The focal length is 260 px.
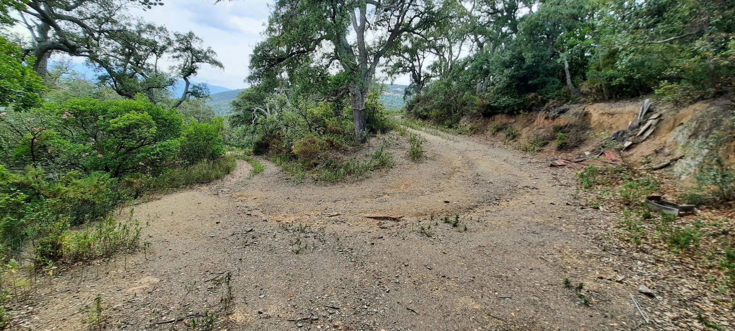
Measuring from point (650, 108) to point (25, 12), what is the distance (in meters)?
23.3

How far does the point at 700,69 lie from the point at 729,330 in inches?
303

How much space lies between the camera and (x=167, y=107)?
14.5 meters

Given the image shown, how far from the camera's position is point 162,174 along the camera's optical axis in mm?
9023

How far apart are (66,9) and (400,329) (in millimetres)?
20036

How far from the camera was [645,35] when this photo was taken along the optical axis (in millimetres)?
6684

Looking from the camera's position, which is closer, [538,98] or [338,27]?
[338,27]

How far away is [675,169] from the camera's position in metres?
5.87

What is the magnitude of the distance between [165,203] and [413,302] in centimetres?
727

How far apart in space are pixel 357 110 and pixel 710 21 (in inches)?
414

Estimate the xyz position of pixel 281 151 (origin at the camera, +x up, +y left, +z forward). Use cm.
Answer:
(79, 498, 1473)

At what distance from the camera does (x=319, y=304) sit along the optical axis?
3176 millimetres

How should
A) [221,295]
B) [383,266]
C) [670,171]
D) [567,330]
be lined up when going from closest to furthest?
[567,330] → [221,295] → [383,266] → [670,171]

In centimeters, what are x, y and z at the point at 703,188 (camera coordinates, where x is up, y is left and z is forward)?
(-41, -613, 465)

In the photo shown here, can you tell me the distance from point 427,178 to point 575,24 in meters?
9.67

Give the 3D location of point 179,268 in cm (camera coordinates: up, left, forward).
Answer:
(-160, 292, 396)

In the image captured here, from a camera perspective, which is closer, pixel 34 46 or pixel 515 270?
pixel 515 270

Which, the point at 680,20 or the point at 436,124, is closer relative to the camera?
the point at 680,20

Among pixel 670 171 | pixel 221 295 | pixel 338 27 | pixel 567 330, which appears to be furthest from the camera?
pixel 338 27

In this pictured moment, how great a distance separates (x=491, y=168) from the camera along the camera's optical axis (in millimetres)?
8750

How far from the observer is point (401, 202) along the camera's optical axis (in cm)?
654

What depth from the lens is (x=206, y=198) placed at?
771cm

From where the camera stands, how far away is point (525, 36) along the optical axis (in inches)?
459
